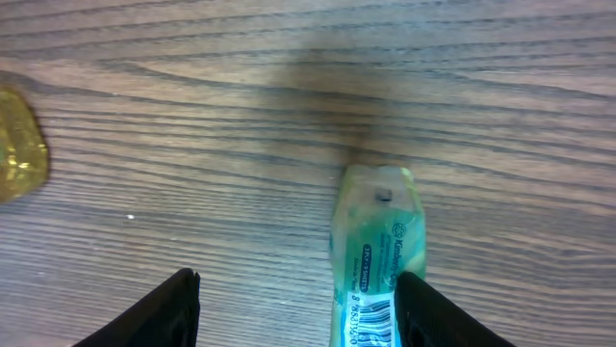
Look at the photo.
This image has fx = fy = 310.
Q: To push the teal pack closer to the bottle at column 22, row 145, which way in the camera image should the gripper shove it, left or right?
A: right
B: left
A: B
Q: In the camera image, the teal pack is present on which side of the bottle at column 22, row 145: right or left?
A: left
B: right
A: B
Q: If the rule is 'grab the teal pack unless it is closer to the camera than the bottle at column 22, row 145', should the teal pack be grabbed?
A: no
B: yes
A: A
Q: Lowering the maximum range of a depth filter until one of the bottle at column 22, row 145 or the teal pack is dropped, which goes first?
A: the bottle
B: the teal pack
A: A
